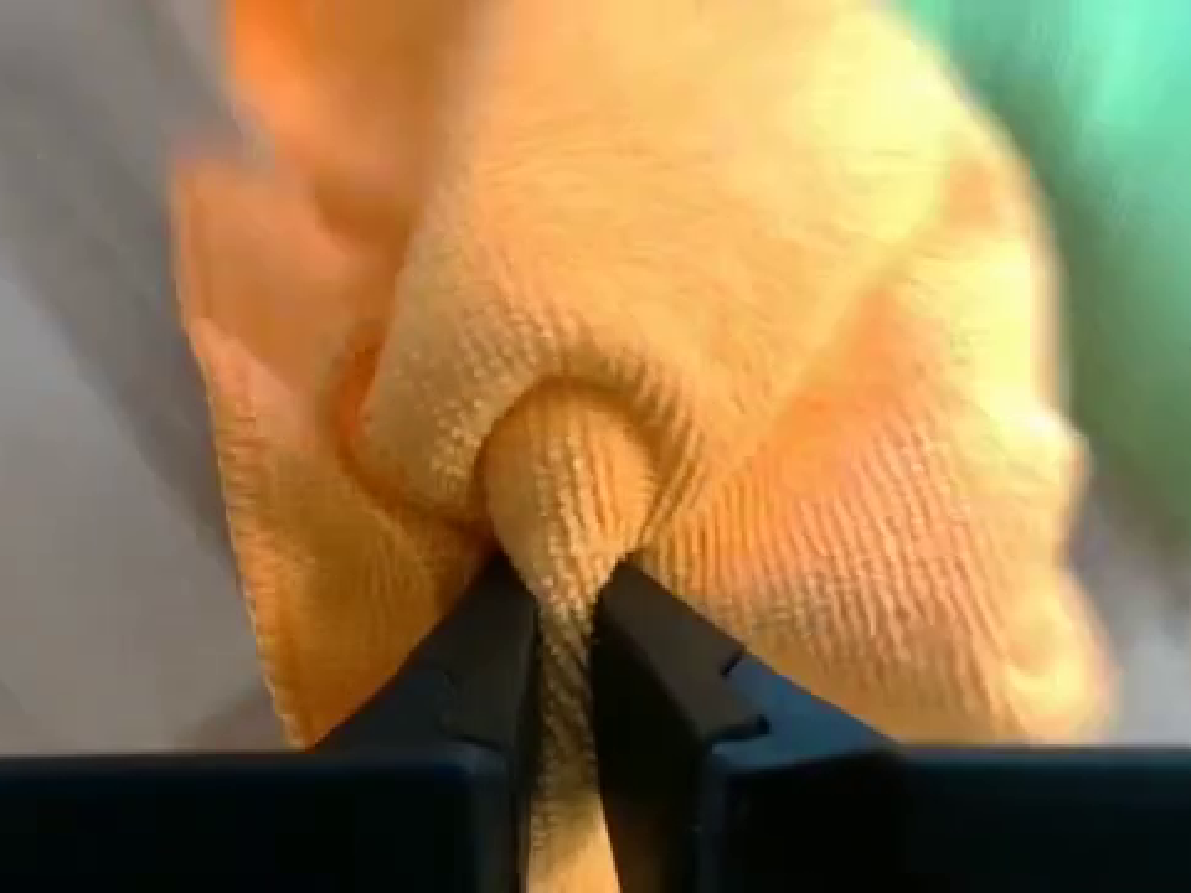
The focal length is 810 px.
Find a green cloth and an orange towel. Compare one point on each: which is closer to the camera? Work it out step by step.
Green cloth: at (1122, 83), depth ≈ 15.7 cm
Orange towel: at (614, 271), depth ≈ 9.6 cm
Compare the depths: 9.6 < 15.7
Answer: orange towel
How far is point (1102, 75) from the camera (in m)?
0.16
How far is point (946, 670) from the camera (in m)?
0.10
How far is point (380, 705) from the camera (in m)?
0.07
